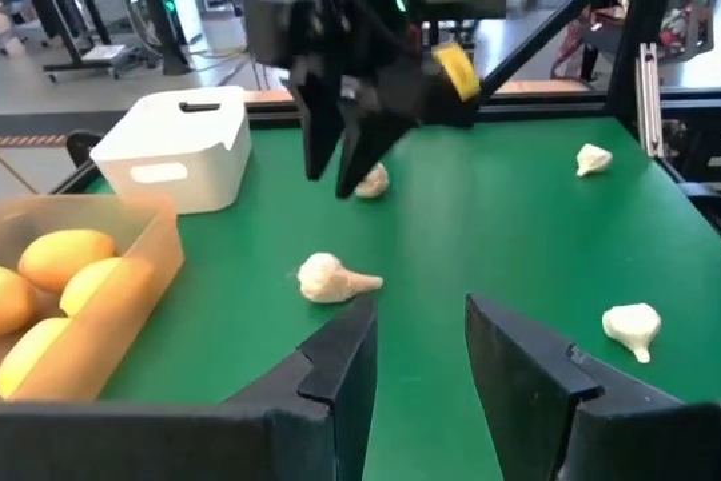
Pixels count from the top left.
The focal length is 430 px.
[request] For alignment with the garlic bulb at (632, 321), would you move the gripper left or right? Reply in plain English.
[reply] With the gripper as reference, the garlic bulb at (632, 321) sits to the right.
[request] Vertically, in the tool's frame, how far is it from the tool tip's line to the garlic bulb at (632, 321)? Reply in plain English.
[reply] In end-effector coordinates, the vertical delta from the gripper's pointing axis to the garlic bulb at (632, 321) is 100 millimeters down.
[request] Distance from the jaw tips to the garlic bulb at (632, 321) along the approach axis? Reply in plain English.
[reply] The axial distance from the jaws to the garlic bulb at (632, 321) is 174 millimeters.
